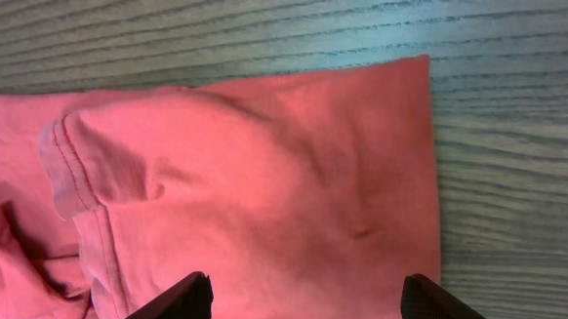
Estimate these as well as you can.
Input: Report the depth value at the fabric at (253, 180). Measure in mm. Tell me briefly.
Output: Around 183 mm.
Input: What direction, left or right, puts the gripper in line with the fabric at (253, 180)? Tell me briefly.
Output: The fabric at (253, 180)? left.
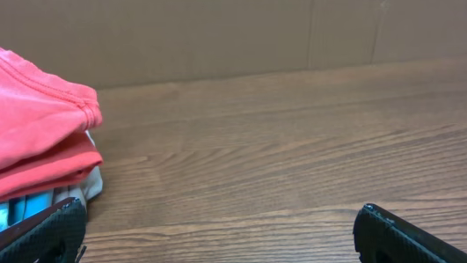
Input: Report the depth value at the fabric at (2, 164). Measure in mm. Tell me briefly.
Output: Around 220 mm.
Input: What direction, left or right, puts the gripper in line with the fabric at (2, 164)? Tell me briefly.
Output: The fabric at (2, 164)? left.
